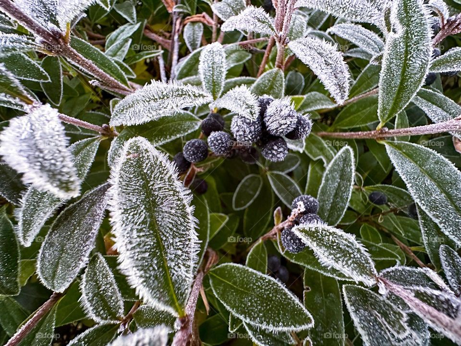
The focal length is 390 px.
i wonder if the frozen berry at x=280, y=117 is wider than 2 cm
1. No
2. Yes
Answer: 1.
real length of the berry cluster at x=301, y=219?
1. 1.8 cm
2. 3.1 cm
Answer: 1.
